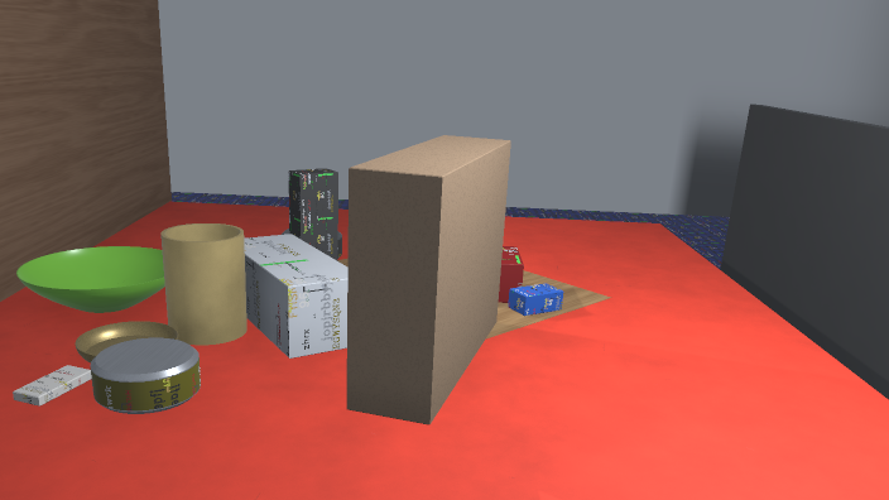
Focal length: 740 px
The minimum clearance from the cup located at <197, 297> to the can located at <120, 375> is 6.5 cm.
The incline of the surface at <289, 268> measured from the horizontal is 0°.
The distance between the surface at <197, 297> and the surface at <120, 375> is 14.9 cm.
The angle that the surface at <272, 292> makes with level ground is 90°.
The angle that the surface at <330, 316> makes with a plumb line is 0°.
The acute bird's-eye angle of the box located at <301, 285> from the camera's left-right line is 57°.
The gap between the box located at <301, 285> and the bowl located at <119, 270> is 4.8 cm.
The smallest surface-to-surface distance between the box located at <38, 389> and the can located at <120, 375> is 1.9 cm.
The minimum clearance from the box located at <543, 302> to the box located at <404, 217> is 4.2 cm.
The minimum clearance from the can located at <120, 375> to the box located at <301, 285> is 9.1 cm.
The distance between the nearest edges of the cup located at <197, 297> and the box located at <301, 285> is 0.8 cm.
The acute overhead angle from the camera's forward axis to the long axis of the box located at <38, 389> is 17°.
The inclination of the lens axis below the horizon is 15°.
